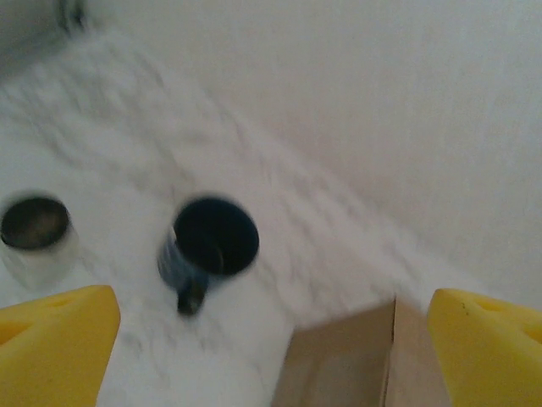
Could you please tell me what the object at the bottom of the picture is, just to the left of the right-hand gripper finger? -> A brown cardboard box
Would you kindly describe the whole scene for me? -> A tilted, slightly blurry view shows a white marble-patterned surface beside a plain pale wall. A dark blue mug, a small pale round container with a dark top and a brown cardboard box rest on the surface. Two yellow gripper fingers reach in from the lower left and right edges.
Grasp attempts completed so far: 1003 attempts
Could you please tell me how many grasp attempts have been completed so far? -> 1003 attempts
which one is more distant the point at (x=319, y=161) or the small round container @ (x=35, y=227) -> the point at (x=319, y=161)
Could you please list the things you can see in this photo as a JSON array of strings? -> ["dark blue mug", "small pale round container with a dark top", "brown cardboard box", "marble-patterned surface", "pale wall", "yellow gripper fingers"]
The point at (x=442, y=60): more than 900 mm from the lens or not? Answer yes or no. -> no
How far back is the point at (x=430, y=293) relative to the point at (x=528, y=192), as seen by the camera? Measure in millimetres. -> approx. 80 mm
